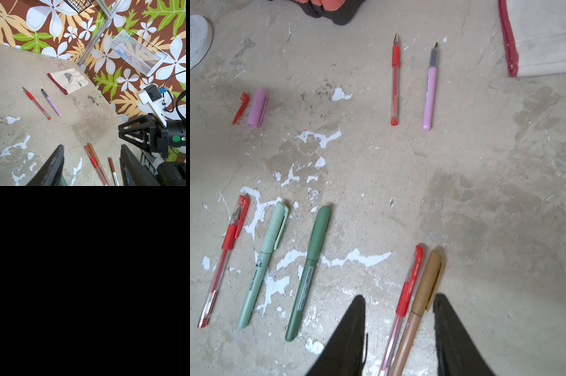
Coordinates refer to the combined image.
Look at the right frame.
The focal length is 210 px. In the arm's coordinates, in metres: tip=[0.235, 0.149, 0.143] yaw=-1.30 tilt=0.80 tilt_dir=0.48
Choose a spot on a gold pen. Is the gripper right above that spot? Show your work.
Gold pen: at (423, 290)
Going straight down, the gripper lands at: (420, 281)
Error right in the image: about 0.002 m
Error up in the image: about -0.008 m
Image right, in the arm's axes = (cos(yaw), sin(yaw)) = (cos(-1.30), sin(-1.30)) = (0.267, -0.964)
Image up, in the arm's axes = (-sin(yaw), cos(yaw)) = (0.964, 0.267)
Move = error right * image right + error up * image up = 0.002 * (0.267, -0.964) + (-0.008) * (0.964, 0.267) = (-0.007, -0.004) m
New position = tip + move = (0.235, 0.149) + (-0.007, -0.004) = (0.228, 0.145) m
Distance to move = sqrt((-0.007)^2 + (-0.004)^2) = 0.008 m
Lined up (within 0.02 m)? 0.008 < 0.02, so yes
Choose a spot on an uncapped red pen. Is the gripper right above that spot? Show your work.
Uncapped red pen: at (394, 81)
Going straight down, the gripper lands at: (420, 281)
Error right in the image: about -0.024 m
Error up in the image: about 0.230 m
Image right, in the arm's axes = (cos(yaw), sin(yaw)) = (cos(-1.30), sin(-1.30)) = (0.267, -0.964)
Image up, in the arm's axes = (-sin(yaw), cos(yaw)) = (0.964, 0.267)
Move = error right * image right + error up * image up = -0.024 * (0.267, -0.964) + 0.230 * (0.964, 0.267) = (0.215, 0.085) m
New position = tip + move = (0.235, 0.149) + (0.215, 0.085) = (0.450, 0.234) m
Distance to move = sqrt(0.215^2 + 0.085^2) = 0.231 m
Lined up (within 0.02 m)? 0.231 >= 0.02, so no
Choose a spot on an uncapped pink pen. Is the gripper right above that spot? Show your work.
Uncapped pink pen: at (430, 91)
Going straight down, the gripper lands at: (420, 281)
Error right in the image: about 0.022 m
Error up in the image: about 0.205 m
Image right, in the arm's axes = (cos(yaw), sin(yaw)) = (cos(-1.30), sin(-1.30)) = (0.267, -0.964)
Image up, in the arm's axes = (-sin(yaw), cos(yaw)) = (0.964, 0.267)
Move = error right * image right + error up * image up = 0.022 * (0.267, -0.964) + 0.205 * (0.964, 0.267) = (0.203, 0.034) m
New position = tip + move = (0.235, 0.149) + (0.203, 0.034) = (0.438, 0.183) m
Distance to move = sqrt(0.203^2 + 0.034^2) = 0.206 m
Lined up (within 0.02 m)? 0.206 >= 0.02, so no
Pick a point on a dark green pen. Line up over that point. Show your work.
Dark green pen: at (308, 270)
Going straight down, the gripper lands at: (420, 281)
Error right in the image: about -0.123 m
Error up in the image: about 0.009 m
Image right, in the arm's axes = (cos(yaw), sin(yaw)) = (cos(-1.30), sin(-1.30)) = (0.267, -0.964)
Image up, in the arm's axes = (-sin(yaw), cos(yaw)) = (0.964, 0.267)
Move = error right * image right + error up * image up = -0.123 * (0.267, -0.964) + 0.009 * (0.964, 0.267) = (-0.024, 0.121) m
New position = tip + move = (0.235, 0.149) + (-0.024, 0.121) = (0.211, 0.270) m
Distance to move = sqrt((-0.024)^2 + 0.121^2) = 0.123 m
Lined up before the move (within 0.02 m)? 0.123 >= 0.02, so no
